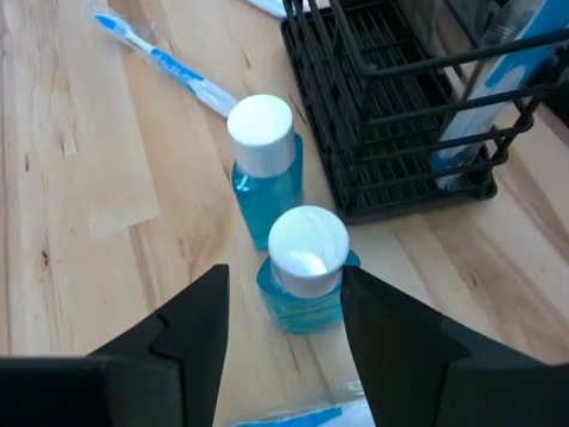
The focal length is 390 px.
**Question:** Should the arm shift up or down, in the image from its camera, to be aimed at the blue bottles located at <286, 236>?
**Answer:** Up, toward the blue bottles located at <286, 236>.

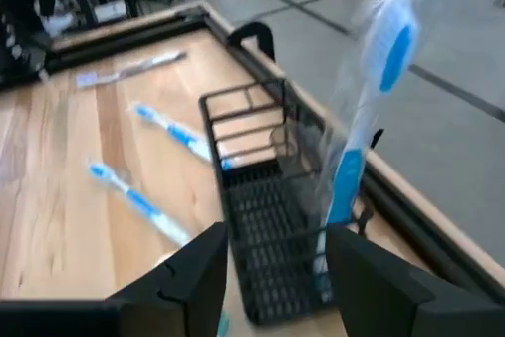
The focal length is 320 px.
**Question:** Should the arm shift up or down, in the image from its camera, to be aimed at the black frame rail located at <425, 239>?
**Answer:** Down, toward the black frame rail located at <425, 239>.

